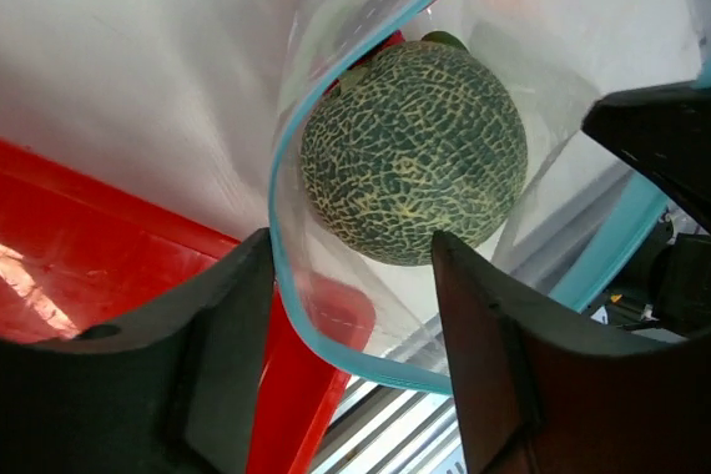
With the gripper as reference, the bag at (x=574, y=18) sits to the right.
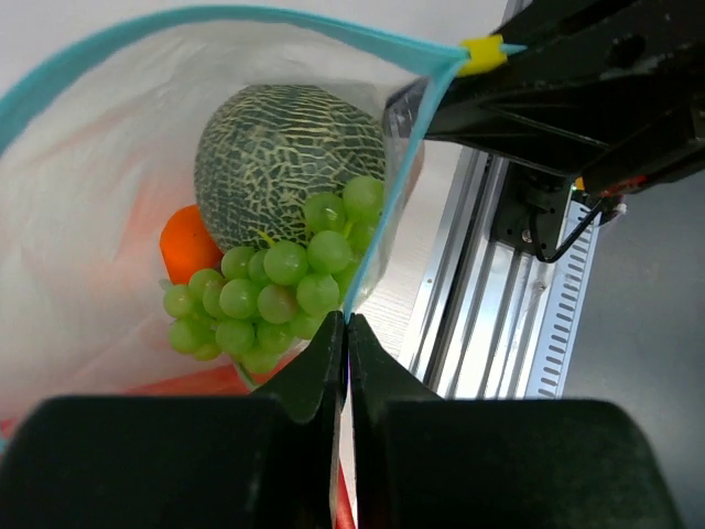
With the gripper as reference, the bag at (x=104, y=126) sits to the left.
